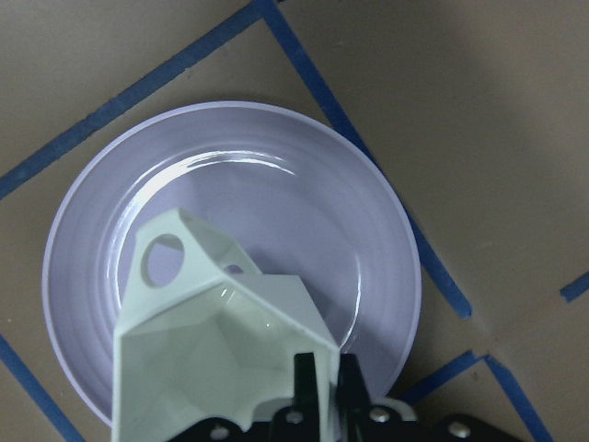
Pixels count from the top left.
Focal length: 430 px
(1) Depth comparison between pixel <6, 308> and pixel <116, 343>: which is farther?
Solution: pixel <6, 308>
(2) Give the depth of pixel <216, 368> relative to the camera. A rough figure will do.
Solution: 193 millimetres
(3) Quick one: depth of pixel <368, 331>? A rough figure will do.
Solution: 247 millimetres
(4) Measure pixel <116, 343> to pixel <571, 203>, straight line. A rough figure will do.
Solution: 253 millimetres
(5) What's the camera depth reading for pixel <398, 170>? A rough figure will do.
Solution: 246 millimetres
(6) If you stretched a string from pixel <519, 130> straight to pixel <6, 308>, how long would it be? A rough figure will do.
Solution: 316 millimetres
